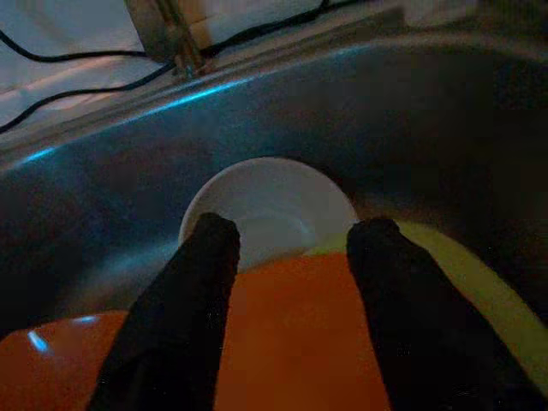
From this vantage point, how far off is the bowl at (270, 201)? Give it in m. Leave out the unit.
0.342
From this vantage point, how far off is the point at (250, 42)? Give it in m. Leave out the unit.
0.365
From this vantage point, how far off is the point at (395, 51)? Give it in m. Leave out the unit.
0.265
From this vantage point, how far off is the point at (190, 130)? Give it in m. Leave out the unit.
0.328
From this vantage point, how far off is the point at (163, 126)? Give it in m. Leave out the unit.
0.325
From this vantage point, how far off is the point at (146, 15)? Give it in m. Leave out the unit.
0.287
